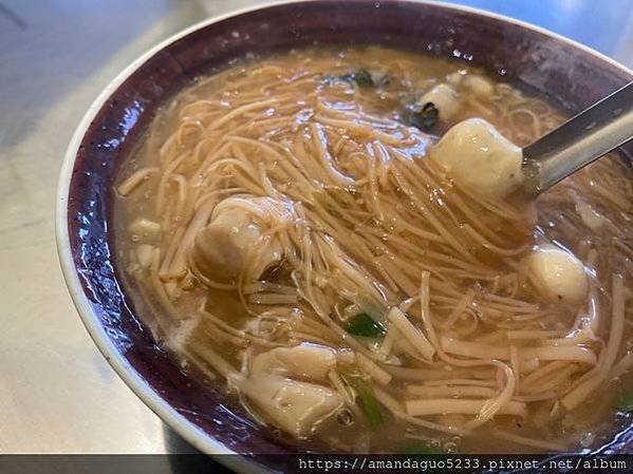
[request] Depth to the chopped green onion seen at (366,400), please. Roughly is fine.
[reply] 26 cm from the camera.
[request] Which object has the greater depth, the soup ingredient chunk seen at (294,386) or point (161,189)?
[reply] Point (161,189) is farther.
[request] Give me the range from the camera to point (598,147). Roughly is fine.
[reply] Depth: 29 cm.
